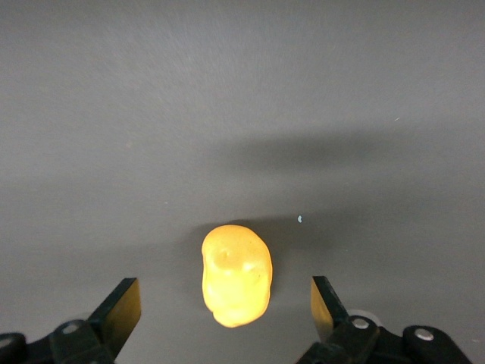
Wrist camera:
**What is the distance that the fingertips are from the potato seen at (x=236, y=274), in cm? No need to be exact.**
About 7 centimeters

